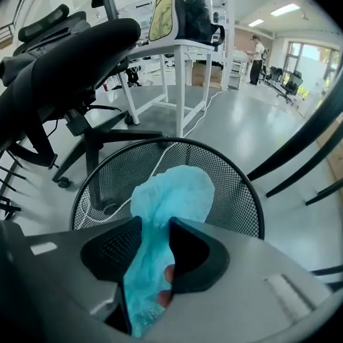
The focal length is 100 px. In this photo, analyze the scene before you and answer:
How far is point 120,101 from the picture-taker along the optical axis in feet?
2.995

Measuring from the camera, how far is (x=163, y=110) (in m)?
0.720

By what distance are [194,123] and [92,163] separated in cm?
58.8

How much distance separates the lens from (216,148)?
0.484 meters

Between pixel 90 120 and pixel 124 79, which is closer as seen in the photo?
pixel 124 79

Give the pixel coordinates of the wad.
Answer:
(173,196)

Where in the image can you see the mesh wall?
(242, 200)

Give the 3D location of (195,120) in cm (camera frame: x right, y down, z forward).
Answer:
(15.9, -32.7, 61.0)

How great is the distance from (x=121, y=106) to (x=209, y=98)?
0.857 m

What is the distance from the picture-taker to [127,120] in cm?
62.4

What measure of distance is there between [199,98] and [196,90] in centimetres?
24.1

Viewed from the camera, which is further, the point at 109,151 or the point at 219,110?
the point at 219,110

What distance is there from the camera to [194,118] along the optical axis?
0.625m

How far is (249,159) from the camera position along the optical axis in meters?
0.444

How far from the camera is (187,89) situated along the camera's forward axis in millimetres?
955

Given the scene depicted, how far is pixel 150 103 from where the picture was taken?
647mm

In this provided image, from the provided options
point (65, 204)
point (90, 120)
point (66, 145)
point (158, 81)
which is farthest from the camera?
point (158, 81)

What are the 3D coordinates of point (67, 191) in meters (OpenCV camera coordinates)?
(-0.585, 0.125, 0.395)

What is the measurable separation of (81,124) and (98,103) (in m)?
1.299
